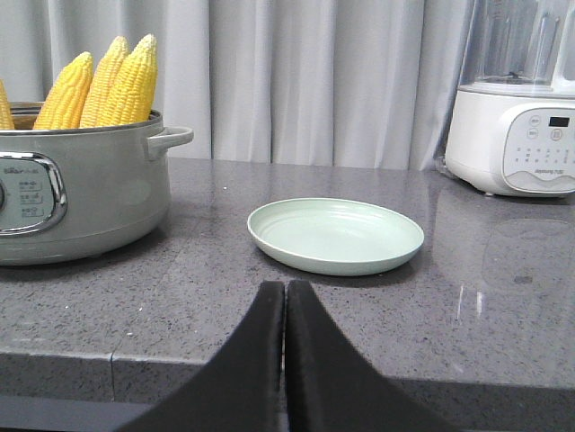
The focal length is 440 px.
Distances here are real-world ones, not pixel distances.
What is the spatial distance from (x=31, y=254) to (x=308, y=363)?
400 mm

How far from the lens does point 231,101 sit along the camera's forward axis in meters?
0.902

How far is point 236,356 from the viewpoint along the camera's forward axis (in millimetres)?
80

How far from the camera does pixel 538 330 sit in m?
0.373

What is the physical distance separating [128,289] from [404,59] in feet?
2.196

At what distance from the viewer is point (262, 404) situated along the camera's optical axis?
6.4 cm

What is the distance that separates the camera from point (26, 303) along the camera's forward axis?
373 millimetres

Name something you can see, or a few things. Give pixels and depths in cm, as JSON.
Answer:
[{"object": "green plate", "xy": [336, 235], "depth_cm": 53.2}, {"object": "corn", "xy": [100, 85], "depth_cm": 52.8}]

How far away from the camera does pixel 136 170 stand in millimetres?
443

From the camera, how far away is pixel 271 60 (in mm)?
856

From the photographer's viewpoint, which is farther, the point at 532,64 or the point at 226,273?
the point at 532,64

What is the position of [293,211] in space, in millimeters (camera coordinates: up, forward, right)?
(-10, 575, 2)

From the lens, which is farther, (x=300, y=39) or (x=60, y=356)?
(x=300, y=39)

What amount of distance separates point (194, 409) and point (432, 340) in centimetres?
32.5

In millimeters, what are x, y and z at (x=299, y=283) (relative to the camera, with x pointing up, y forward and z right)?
(-20, 113, 2)

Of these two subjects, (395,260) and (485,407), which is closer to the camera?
(485,407)

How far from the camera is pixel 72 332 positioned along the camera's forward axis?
339 millimetres
